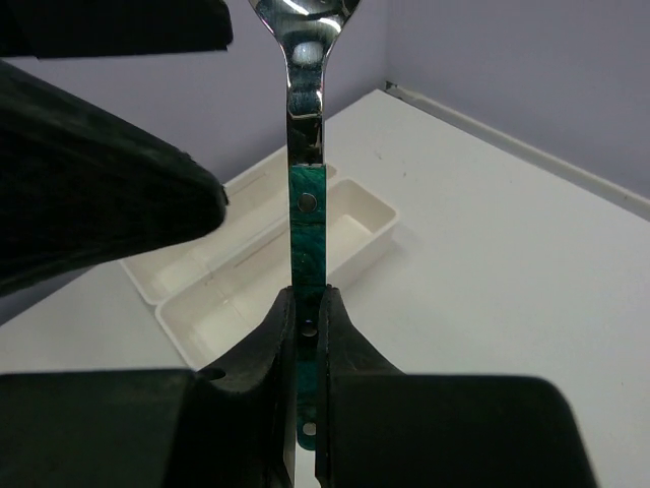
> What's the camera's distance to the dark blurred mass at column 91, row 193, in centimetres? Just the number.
6.6
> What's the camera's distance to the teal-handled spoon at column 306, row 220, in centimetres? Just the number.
13.4
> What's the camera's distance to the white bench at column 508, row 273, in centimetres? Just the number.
45.4
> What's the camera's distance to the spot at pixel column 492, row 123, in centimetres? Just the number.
62.8
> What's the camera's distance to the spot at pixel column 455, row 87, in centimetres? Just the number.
64.0
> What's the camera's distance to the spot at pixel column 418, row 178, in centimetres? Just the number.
56.2
